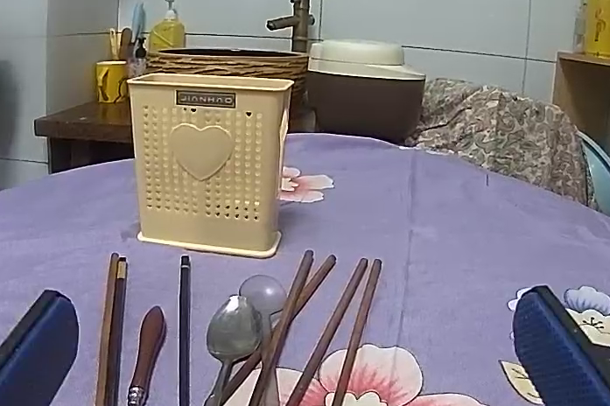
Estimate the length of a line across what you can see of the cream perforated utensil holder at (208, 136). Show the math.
True size ≈ 13.4 cm
Edge pixels: (135, 158), (281, 169)
Size in the image = √((281 − 135)² + (169 − 158)²) = 146 px
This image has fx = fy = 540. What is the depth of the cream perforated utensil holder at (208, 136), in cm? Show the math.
Depth = focal length × true size / size in the image = 540 × 13.4 / 146 = 49.6 cm
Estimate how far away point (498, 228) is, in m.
0.561
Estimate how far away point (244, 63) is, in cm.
106.6
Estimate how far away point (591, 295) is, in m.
0.402
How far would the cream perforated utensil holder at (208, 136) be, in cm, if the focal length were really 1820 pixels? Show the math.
Depth = focal length × true size / size in the image = 1820 × 13.4 / 146 = 167.0 cm
